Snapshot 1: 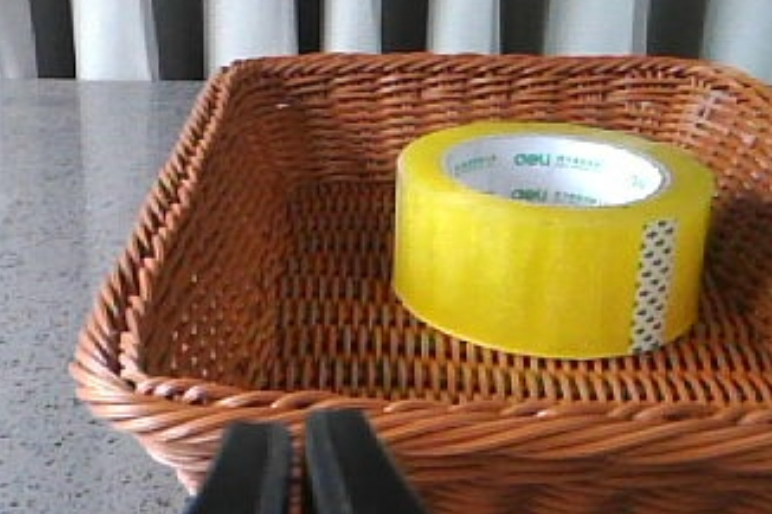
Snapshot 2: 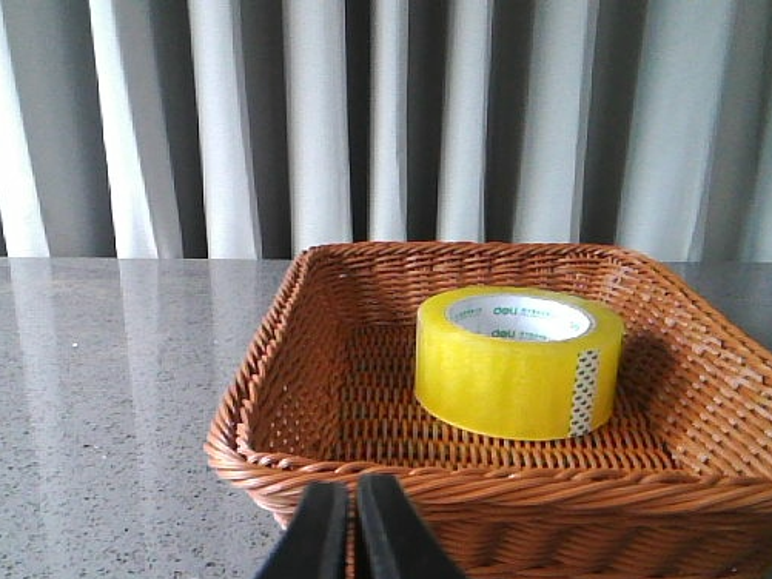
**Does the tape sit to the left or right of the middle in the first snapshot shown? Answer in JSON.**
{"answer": "right"}

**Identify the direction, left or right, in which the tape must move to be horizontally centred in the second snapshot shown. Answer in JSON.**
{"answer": "left"}

